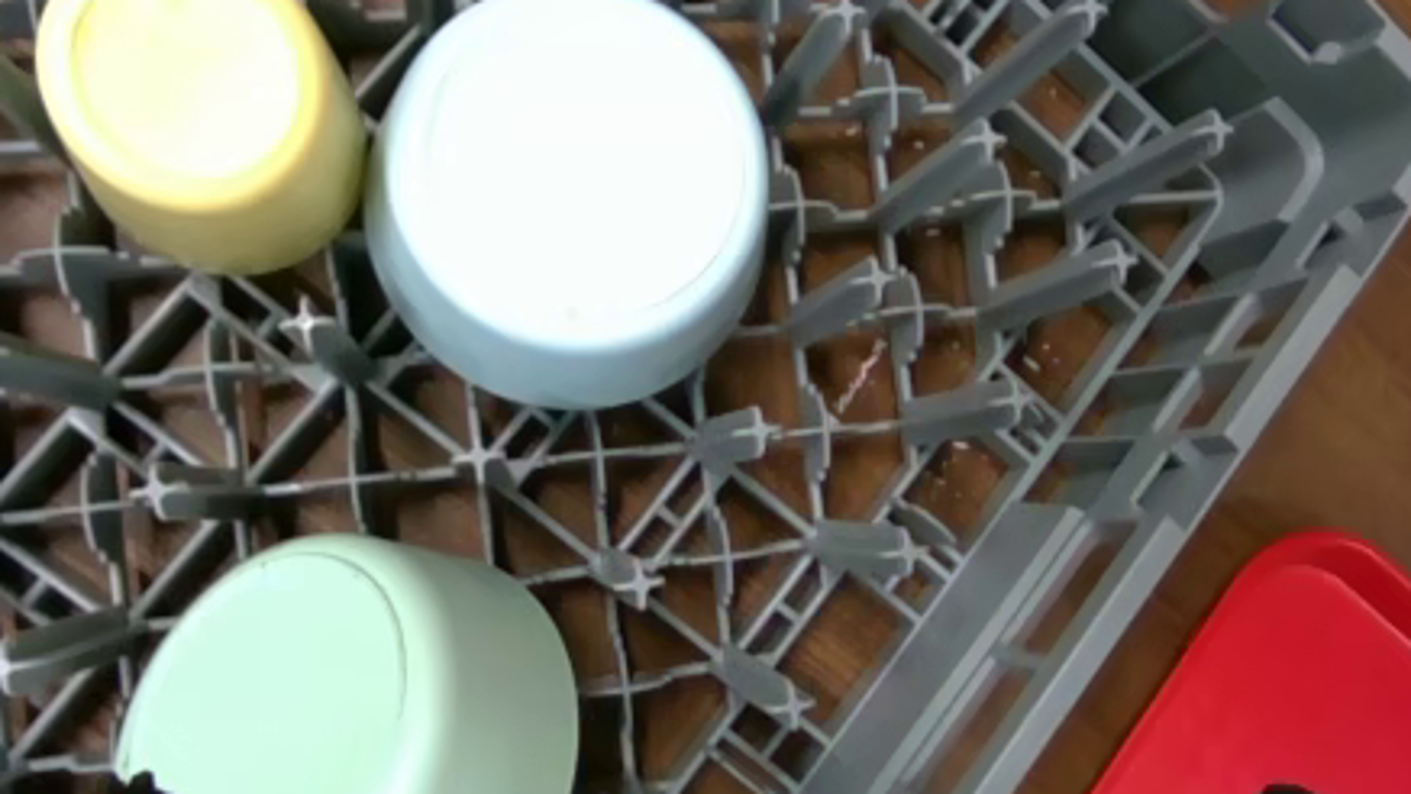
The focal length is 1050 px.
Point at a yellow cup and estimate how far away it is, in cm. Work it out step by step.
Pixel: (195, 91)
Endpoints: (82, 171), (321, 35)
Apparent span = √((321 − 82)² + (171 − 35)²) = 275 px
Actual span ≈ 5.7 cm
Depth = focal length × actual span ÷ apparent span = 1050 × 5.7 ÷ 275 = 21.8 cm
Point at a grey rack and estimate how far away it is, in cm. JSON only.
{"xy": [1109, 114], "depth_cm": 38.8}
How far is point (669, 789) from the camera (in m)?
0.348
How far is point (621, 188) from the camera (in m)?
0.270
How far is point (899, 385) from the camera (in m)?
0.374
